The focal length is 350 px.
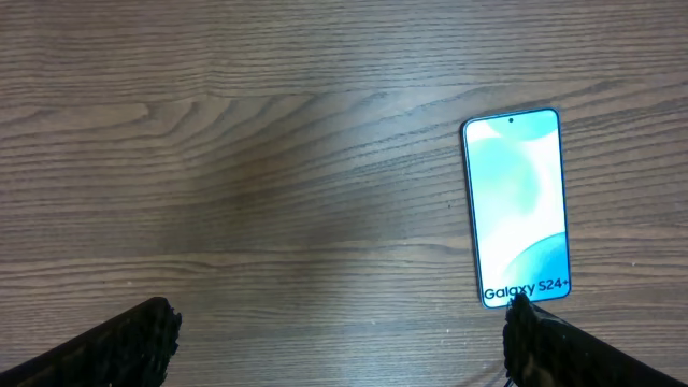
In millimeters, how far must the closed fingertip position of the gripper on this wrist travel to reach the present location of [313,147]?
198

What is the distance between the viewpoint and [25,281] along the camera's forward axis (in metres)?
0.291

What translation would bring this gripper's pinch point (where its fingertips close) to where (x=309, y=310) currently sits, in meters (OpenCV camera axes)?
(-0.030, 0.065, 0.202)

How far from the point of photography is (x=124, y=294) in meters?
0.293

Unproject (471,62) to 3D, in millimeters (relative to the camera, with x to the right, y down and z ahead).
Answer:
(99, -103, 272)

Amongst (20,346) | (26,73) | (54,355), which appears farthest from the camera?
(20,346)

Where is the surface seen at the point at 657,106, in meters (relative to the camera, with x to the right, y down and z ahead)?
(0.252, -0.070, 0.279)

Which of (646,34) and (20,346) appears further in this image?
(20,346)

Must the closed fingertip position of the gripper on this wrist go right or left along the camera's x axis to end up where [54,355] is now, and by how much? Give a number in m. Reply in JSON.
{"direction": "left", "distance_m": 0.052}

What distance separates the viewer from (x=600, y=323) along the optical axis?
304 mm

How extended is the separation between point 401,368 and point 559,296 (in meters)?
0.148

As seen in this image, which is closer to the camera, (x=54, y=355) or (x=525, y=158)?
(x=54, y=355)

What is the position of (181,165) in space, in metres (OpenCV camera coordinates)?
(-0.131, -0.023, 0.279)

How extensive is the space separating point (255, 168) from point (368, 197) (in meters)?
0.094

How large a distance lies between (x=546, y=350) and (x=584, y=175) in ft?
0.858

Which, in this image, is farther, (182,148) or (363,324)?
(363,324)

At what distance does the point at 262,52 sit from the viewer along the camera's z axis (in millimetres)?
268

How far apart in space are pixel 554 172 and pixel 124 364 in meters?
0.298

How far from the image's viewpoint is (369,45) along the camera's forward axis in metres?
0.269

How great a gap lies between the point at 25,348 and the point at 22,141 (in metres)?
0.178

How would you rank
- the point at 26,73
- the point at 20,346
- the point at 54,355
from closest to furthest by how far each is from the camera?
1. the point at 54,355
2. the point at 26,73
3. the point at 20,346

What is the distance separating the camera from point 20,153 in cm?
27.6

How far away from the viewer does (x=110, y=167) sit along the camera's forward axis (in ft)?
0.913

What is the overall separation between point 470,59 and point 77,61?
30.4 centimetres

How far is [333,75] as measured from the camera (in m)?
0.271

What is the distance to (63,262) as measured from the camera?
0.289 meters

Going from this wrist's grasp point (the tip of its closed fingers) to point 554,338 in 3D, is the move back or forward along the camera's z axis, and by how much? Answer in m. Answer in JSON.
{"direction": "back", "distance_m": 0.019}
